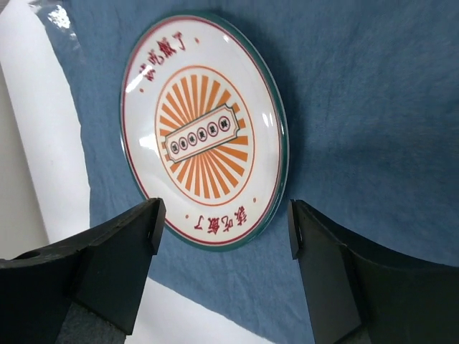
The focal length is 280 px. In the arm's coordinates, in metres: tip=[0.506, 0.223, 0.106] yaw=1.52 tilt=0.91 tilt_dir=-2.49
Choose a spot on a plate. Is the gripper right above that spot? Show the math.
Plate: at (204, 125)
Where the gripper would land: (282, 183)
Offset right in the picture ≈ -0.085 m
Offset up in the picture ≈ 0.035 m
Picture right, in the arm's axes = (cos(yaw), sin(yaw)) = (cos(1.52), sin(1.52)) = (0.051, 0.999)
Picture up, in the arm's axes = (-sin(yaw), cos(yaw)) = (-0.999, 0.051)
Move = offset right × picture right + offset up × picture up = -0.085 × (0.051, 0.999) + 0.035 × (-0.999, 0.051) = (-0.039, -0.083) m
Target = tip + move = (0.506, 0.223) + (-0.039, -0.083) = (0.467, 0.140) m
Distance to move = √((-0.039)² + (-0.083)²) = 0.092 m
Lined up (within 0.02 m)? 0.092 ≥ 0.02, so no
